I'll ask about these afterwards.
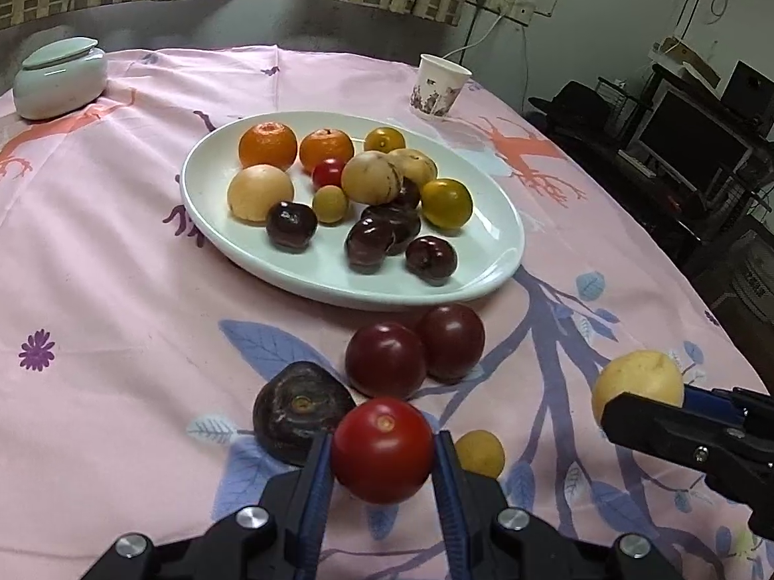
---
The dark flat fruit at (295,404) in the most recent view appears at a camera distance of 6.6 inches.
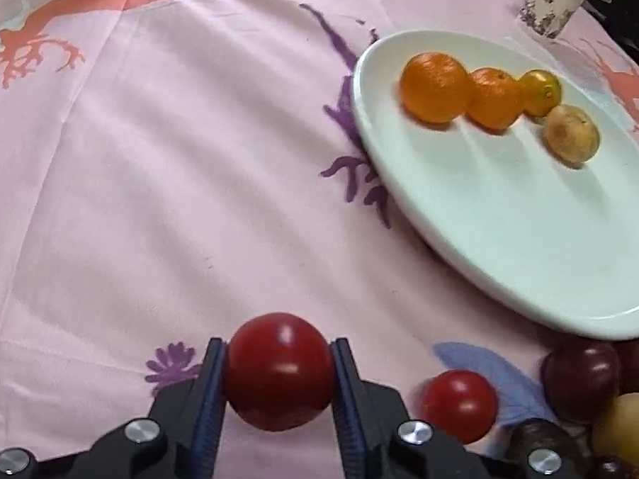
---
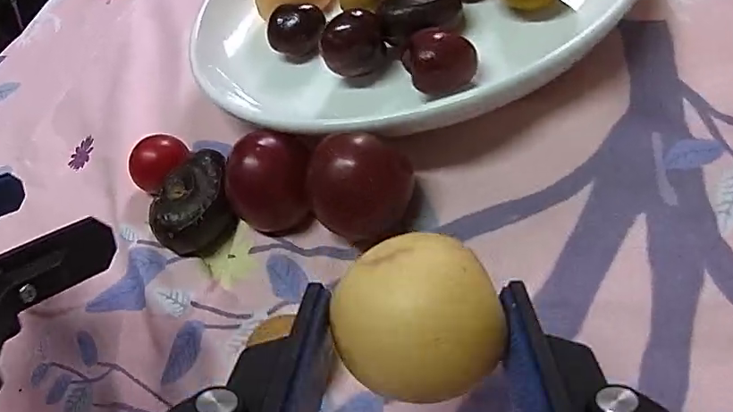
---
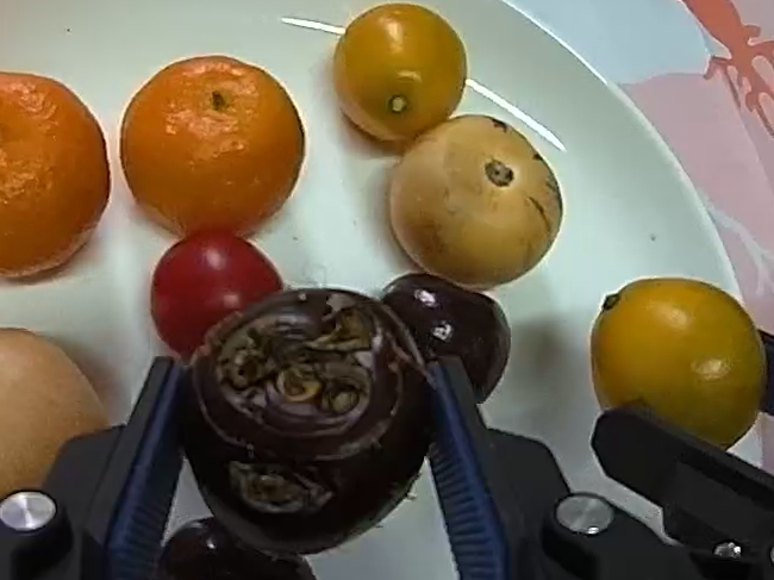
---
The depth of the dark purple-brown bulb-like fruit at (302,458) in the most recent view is 3.9 inches.
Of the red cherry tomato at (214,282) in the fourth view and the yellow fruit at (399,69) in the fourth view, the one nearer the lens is the red cherry tomato.
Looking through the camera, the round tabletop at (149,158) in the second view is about 8.8 inches away.
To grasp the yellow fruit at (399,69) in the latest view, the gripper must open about 1.5 inches.
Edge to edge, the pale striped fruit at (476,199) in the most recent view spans 1.7 inches.
